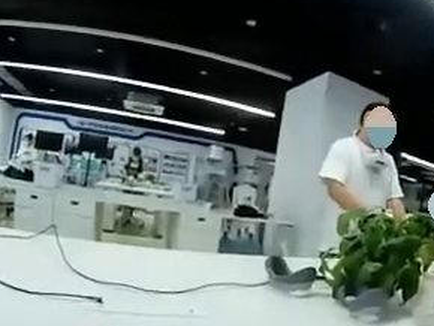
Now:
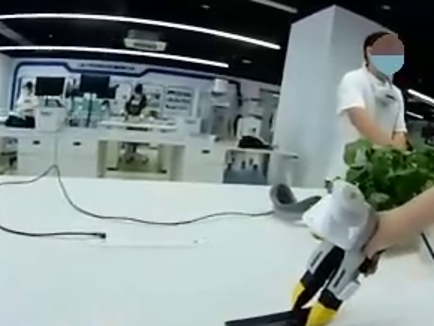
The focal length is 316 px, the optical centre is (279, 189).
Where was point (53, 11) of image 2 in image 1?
[56, 65]
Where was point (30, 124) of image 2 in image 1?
[29, 178]
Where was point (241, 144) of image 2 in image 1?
[237, 212]
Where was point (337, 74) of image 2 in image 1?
[329, 141]
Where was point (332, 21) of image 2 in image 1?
[326, 88]
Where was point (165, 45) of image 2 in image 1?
[163, 109]
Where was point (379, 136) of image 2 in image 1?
[373, 204]
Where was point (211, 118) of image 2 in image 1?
[207, 186]
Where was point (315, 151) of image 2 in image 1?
[309, 221]
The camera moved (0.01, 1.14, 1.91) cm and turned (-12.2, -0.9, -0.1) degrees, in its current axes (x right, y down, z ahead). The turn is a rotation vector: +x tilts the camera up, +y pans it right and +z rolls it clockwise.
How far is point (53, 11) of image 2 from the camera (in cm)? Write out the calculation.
Same point in image 1: (56, 65)
Lens distortion: too large to triangulate
Depth ≈ 323.4 cm
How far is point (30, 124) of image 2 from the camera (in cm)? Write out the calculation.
Same point in image 1: (29, 178)
Lens distortion: too large to triangulate
Depth ≈ 228.1 cm
